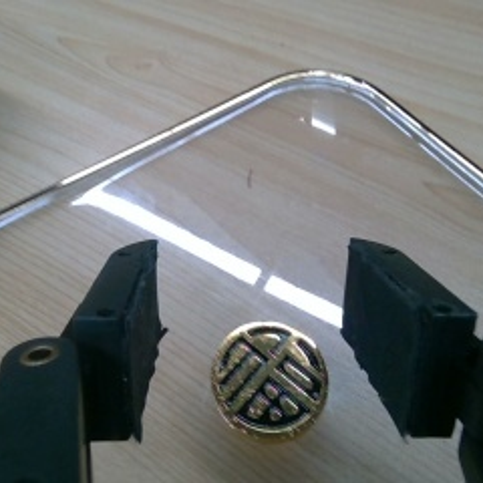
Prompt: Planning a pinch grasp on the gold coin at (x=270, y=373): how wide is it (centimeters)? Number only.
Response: 3.2

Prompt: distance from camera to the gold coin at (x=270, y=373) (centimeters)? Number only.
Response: 12.2

